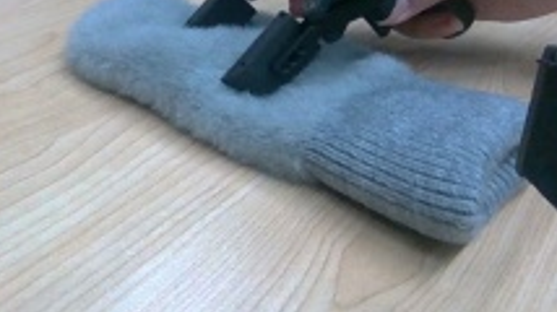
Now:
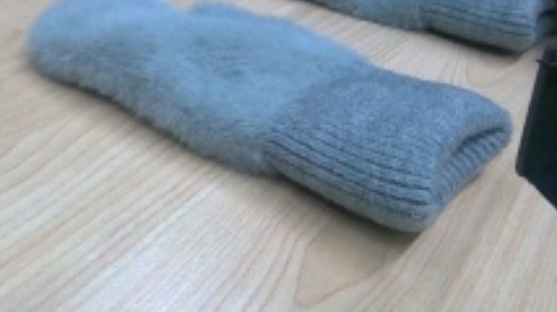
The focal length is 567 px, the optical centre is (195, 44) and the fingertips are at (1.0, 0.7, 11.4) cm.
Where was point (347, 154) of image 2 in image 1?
[388, 162]
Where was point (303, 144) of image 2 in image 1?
[343, 152]
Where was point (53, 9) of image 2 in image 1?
[90, 13]
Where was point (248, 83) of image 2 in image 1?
[287, 92]
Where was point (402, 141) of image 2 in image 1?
[446, 151]
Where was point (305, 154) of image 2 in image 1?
[346, 162]
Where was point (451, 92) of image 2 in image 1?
[496, 101]
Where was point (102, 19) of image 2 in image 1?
[140, 26]
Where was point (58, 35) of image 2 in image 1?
[96, 42]
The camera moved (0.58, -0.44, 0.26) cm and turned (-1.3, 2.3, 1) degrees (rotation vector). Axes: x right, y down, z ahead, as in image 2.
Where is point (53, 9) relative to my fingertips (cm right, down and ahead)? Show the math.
Match in image 1: (90, 13)
Lens distortion: small
With the camera's turn undone = (90, 13) rotated by (1.3, -2.3, -1) degrees = (65, 2)
Shift in x = 65 - 53 = 12 px
Pixels from centre = 65 - 195 = -130 px
Depth = (focal length * move right - pixels from centre * move ahead) / shift = (567 * 0.58 - (-130) * 0.26) / 12 = (328.86 - (-33.8)) / 12 = 362.66 / 12 = 30.2 cm
Right of the camera = (x - centre x) * depth / focal length = (53 - 195) * 30.2 / 567 = -7.6 cm
Down from the camera = (y - centre y) * depth / focal length = (9 - 44) * 30.2 / 567 = -1.9 cm
From the fingertips = (right, down, depth) - fingertips = (-7.6, -1.9, 30.2) - (1.0, 0.7, 11.4) = (-8.6, -2.6, 18.8) cm
Between the fingers? no
